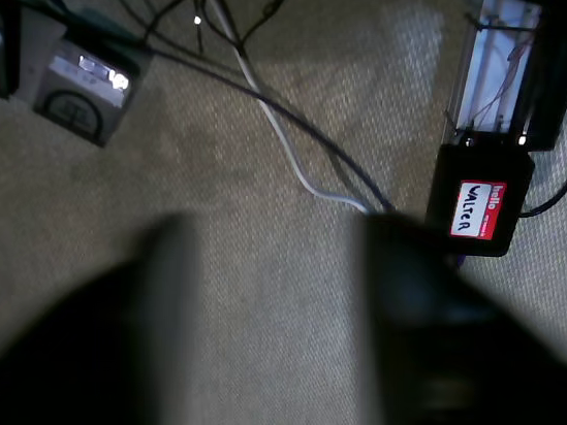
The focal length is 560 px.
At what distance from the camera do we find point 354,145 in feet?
2.37

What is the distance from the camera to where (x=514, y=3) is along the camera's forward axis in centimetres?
57.3

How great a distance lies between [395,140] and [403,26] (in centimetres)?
13.4

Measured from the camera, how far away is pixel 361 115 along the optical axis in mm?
702

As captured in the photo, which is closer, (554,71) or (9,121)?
(554,71)

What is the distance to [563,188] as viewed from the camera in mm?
708

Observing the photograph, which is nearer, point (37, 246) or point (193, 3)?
point (193, 3)

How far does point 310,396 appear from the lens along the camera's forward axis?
3.118 feet

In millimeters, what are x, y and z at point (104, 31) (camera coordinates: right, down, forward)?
(-209, -210, 686)

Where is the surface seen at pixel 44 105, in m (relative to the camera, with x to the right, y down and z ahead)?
(-0.301, -0.133, 0.727)

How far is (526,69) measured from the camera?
0.59m

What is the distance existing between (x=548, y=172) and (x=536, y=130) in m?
0.10

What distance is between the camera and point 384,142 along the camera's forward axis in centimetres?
71.7

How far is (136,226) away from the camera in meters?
0.82

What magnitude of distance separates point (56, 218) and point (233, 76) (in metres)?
0.35

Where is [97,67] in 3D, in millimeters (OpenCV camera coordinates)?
(-222, -171, 696)

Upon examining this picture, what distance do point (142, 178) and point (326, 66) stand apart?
0.29 meters

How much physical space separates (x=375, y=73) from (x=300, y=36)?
0.10 meters

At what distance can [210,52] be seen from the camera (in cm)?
68.7

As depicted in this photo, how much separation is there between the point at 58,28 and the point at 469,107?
0.48 meters
